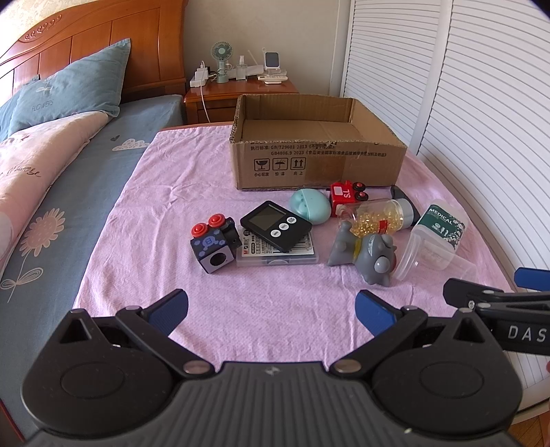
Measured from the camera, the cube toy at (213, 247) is 9.7 inches away.
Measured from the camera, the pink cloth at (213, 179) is 14.9 inches away.
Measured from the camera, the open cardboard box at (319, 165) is 13.2 inches away.
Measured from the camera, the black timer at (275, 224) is 11.2 inches away.
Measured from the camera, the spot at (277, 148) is 12.2 inches away.
